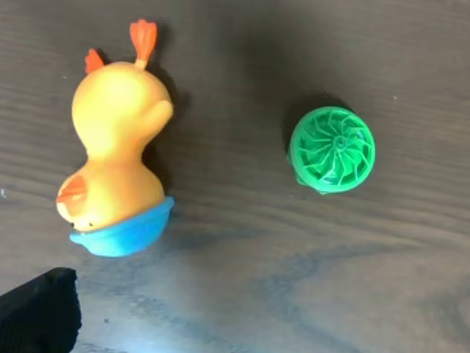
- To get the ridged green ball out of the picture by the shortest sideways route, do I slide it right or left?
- Right.
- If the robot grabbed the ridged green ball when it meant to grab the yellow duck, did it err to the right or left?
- Right.
